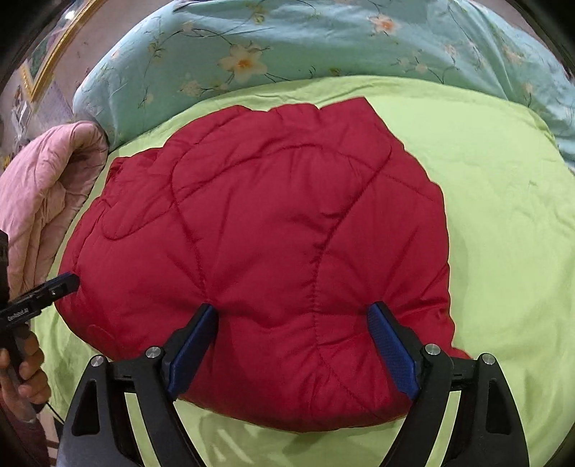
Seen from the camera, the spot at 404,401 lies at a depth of 74 millimetres.
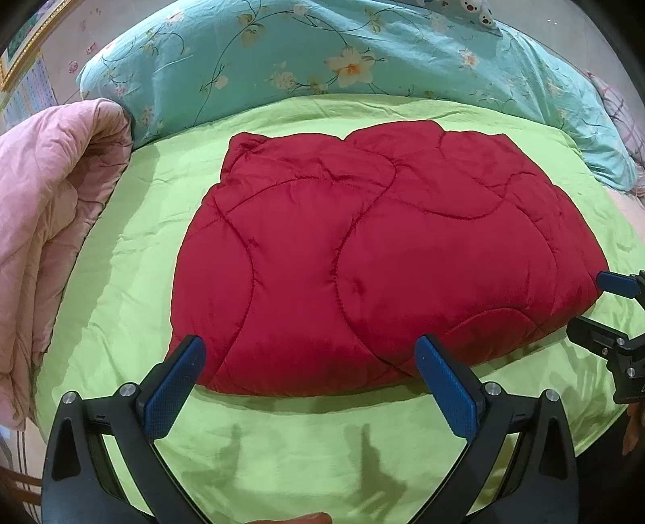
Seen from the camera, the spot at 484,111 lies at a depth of 441 millimetres.
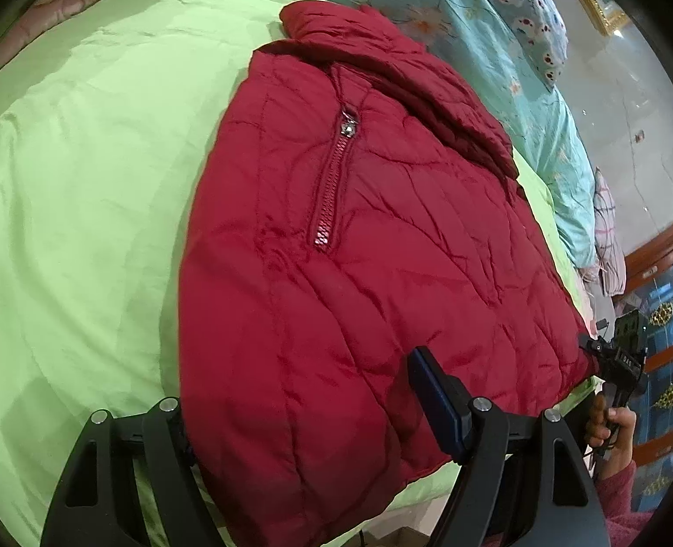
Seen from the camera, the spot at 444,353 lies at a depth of 124 millimetres.
